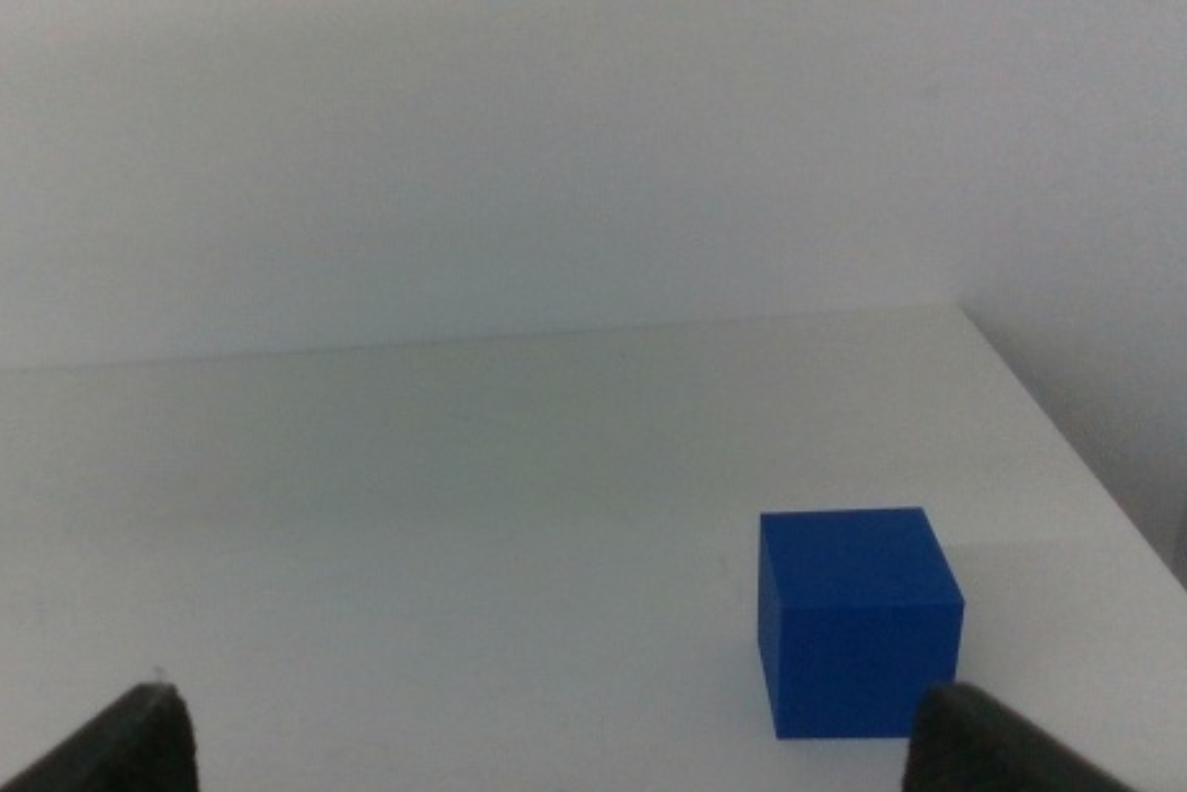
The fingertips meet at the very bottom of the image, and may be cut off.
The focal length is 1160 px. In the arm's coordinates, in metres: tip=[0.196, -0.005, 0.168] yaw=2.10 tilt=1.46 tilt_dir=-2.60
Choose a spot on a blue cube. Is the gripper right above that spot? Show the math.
Blue cube: at (856, 618)
Where the gripper would land: below the image
Offset right in the image: about 0.086 m
Offset up in the image: about 0.183 m
Image right, in the arm's axes = (cos(yaw), sin(yaw)) = (cos(2.10), sin(2.10)) = (-0.505, 0.863)
Image up, in the arm's axes = (-sin(yaw), cos(yaw)) = (-0.863, -0.505)
Move = offset right * image right + offset up * image up = 0.086 * (-0.505, 0.863) + 0.183 * (-0.863, -0.505) = (-0.201, -0.018) m
New position = tip + move = (0.196, -0.005) + (-0.201, -0.018) = (-0.005, -0.023) m
Distance to move = sqrt((-0.201)^2 + (-0.018)^2) = 0.202 m
Lined up (within 0.02 m)? 0.202 >= 0.02, so no
